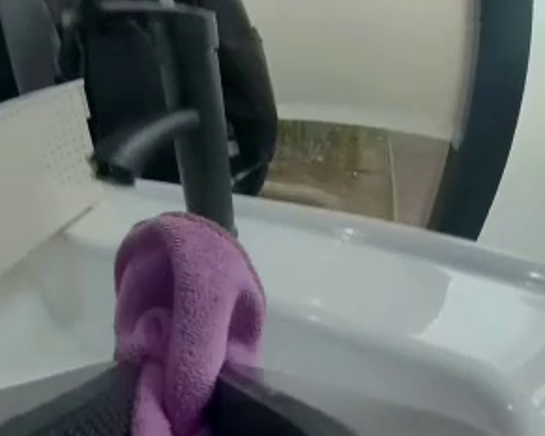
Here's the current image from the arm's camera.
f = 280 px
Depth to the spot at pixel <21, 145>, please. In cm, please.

About 18.6 cm

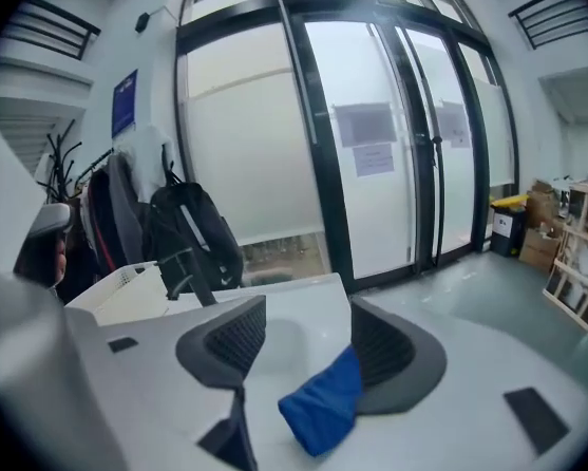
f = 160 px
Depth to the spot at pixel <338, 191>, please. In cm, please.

About 101.7 cm

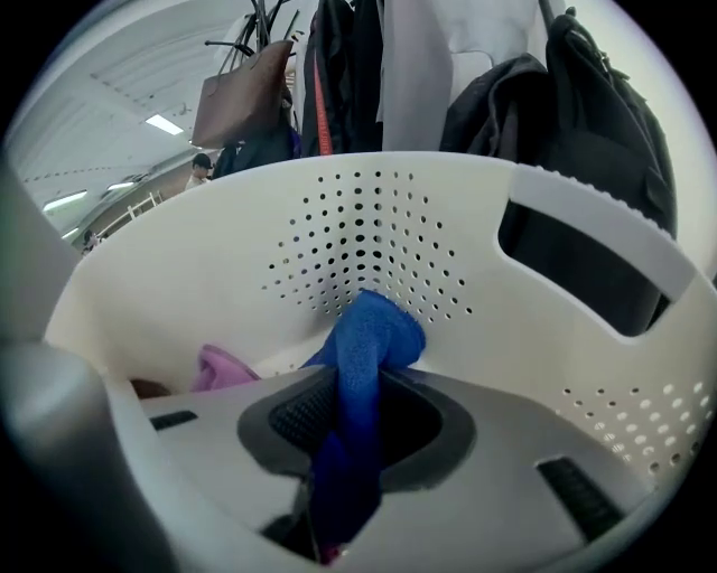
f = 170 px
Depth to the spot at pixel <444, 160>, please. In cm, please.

About 6.3 cm

